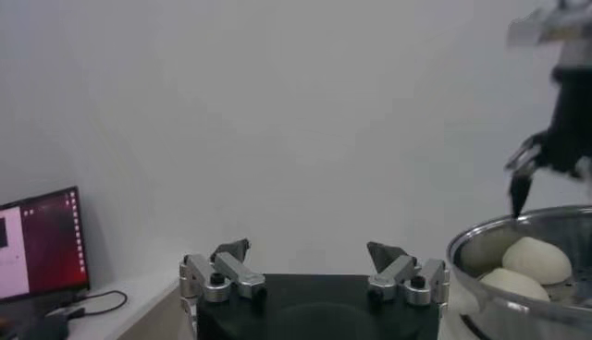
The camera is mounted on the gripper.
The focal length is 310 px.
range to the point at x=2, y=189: 815 mm
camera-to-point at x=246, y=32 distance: 668 mm
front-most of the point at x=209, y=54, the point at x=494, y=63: the point at x=494, y=63
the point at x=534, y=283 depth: 349 mm
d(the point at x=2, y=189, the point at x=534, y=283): 1171 mm
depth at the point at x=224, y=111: 692 mm
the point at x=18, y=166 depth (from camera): 800 mm
